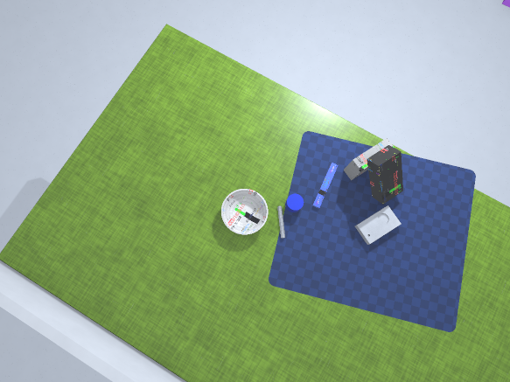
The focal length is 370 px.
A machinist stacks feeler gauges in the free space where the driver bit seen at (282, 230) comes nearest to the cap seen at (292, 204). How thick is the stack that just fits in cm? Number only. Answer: 0.9
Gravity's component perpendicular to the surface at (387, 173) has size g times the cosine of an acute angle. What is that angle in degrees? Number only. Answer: 51
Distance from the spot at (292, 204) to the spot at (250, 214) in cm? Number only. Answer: 9.8
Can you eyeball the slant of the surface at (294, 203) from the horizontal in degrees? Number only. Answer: 1
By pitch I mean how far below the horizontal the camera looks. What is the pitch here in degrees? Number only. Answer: 75
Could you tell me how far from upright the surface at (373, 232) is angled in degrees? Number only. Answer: 89
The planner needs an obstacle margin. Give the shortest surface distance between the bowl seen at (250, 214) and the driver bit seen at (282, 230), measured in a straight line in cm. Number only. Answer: 3.1
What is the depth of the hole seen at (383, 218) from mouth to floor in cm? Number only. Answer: 0.3
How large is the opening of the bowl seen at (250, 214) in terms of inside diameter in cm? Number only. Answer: 9.8
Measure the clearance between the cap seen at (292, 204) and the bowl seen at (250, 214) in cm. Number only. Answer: 4.4
